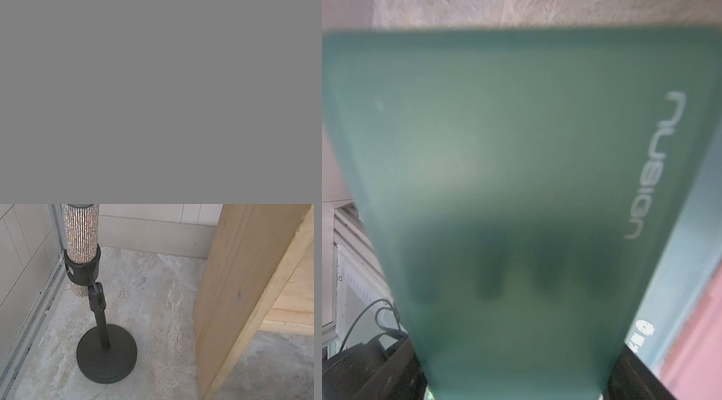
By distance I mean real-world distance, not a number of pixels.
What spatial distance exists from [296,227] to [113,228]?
0.503 meters

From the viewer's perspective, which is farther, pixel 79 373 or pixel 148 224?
pixel 148 224

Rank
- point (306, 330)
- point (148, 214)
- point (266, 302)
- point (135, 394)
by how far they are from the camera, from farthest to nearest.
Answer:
point (148, 214), point (135, 394), point (306, 330), point (266, 302)

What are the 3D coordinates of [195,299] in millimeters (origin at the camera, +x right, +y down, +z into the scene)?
(70, -4, 514)

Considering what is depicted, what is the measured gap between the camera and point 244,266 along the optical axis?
27.5cm

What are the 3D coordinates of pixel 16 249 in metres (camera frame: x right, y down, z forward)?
(-0.256, -0.090, 0.423)

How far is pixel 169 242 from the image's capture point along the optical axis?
0.642 meters

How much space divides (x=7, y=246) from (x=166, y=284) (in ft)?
1.059

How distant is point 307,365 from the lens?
47.5 cm

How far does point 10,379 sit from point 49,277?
229 mm

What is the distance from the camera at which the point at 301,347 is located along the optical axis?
0.496m

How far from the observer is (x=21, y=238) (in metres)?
0.430

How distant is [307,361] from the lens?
480 mm

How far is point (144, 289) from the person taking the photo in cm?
54.8

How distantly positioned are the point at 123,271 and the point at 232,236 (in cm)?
30.4

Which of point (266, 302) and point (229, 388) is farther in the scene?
point (229, 388)

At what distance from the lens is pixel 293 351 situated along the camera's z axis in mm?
488

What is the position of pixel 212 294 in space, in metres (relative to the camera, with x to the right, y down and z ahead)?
(0.078, -0.010, 0.393)

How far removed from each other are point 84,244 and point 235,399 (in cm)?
32.4

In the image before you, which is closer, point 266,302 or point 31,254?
point 266,302

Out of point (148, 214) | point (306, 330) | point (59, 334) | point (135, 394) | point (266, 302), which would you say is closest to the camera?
point (266, 302)

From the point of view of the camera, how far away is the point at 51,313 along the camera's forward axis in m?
0.494

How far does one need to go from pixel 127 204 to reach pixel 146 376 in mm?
374
